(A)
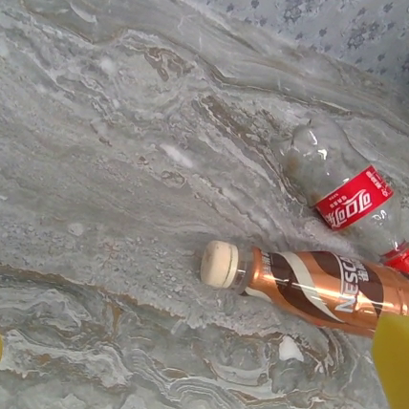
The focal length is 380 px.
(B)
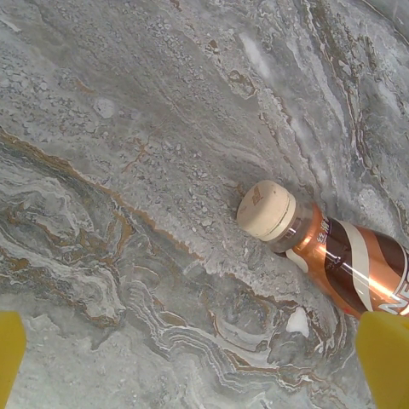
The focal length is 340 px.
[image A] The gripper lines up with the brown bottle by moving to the right.
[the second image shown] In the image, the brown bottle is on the right.
